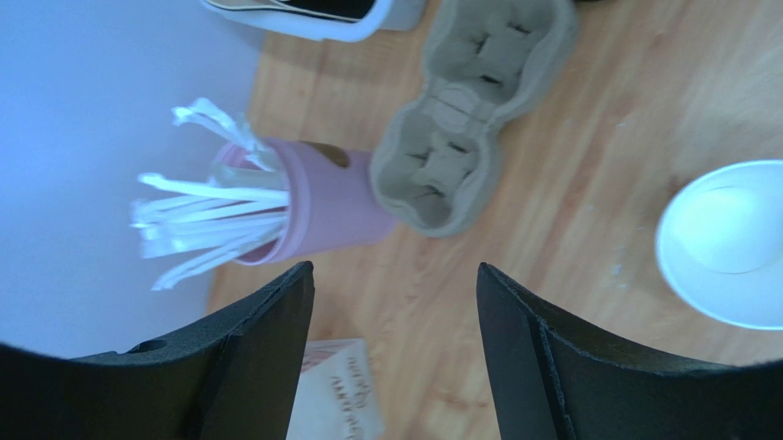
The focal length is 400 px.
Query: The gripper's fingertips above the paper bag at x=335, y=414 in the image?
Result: Yes
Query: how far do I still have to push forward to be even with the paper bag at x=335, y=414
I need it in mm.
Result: 29 mm
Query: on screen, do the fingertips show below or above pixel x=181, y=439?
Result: Above
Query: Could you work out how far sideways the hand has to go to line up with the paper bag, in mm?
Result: Left by 63 mm
